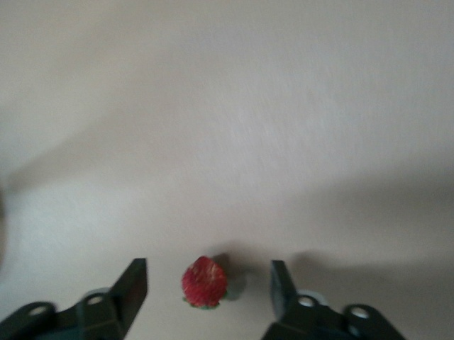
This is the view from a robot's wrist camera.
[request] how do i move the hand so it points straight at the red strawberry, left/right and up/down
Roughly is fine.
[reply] 0.00 m left and 0.01 m down, roughly.
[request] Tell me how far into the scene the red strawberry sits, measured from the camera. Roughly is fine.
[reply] Its depth is about 0.17 m.
